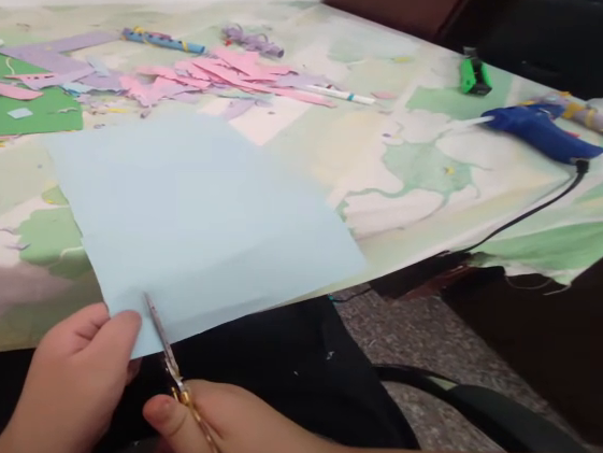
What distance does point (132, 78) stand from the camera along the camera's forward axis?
37.5 centimetres

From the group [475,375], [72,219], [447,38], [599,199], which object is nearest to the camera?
[72,219]

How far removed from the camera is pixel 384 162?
36.4 centimetres

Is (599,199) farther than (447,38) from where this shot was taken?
No

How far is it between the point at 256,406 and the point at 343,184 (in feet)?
0.75

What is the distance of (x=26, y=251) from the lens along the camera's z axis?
178 millimetres

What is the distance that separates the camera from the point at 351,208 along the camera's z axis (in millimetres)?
304

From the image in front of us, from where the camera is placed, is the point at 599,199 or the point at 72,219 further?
the point at 599,199

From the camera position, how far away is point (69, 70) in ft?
1.18

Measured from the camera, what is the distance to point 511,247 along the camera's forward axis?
67.7cm

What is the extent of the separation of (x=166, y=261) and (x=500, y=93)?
55.9cm

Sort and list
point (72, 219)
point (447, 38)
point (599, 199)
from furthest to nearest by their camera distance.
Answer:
point (447, 38) > point (599, 199) > point (72, 219)

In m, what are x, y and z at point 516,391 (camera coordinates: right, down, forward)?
(0.465, 0.513, 1.066)

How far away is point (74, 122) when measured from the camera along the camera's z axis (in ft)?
0.94

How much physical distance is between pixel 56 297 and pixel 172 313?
0.343 ft

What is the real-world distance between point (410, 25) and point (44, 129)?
2.555ft

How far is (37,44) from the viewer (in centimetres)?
39.9

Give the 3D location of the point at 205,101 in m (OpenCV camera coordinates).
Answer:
(-0.110, -0.196, 0.374)

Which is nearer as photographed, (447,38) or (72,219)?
(72,219)

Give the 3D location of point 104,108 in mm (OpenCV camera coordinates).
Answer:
(-212, -174, 317)

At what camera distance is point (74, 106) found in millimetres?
303

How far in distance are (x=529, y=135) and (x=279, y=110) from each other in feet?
0.85

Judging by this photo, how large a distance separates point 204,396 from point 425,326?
1035 mm
